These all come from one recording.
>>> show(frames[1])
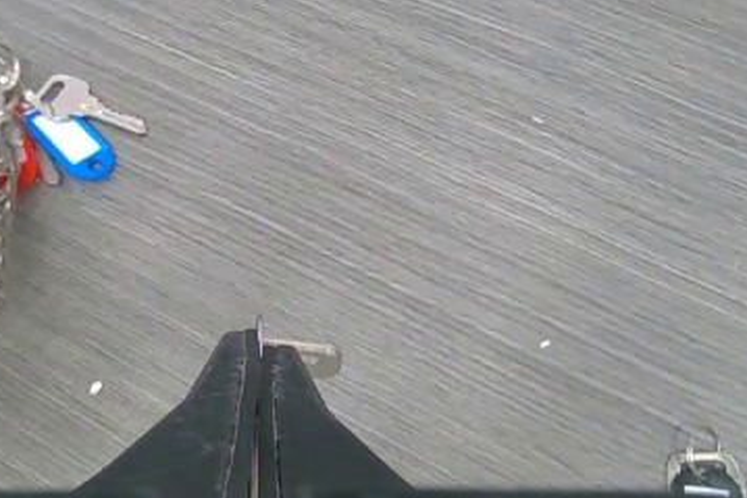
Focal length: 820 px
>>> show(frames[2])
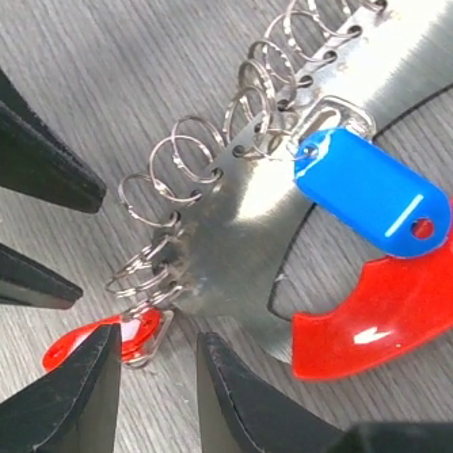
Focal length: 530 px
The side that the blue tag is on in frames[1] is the left.
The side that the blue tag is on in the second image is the right.
